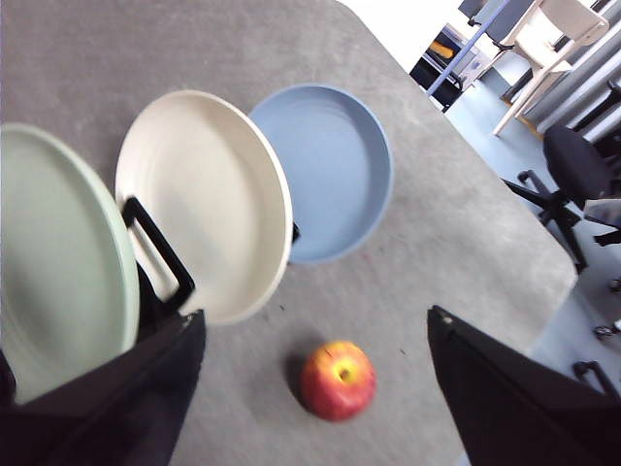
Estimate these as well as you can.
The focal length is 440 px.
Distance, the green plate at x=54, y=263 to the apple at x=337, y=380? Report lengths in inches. 10.3
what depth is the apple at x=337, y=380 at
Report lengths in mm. 421
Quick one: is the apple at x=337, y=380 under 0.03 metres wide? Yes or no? No.
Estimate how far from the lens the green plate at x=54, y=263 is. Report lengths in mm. 330
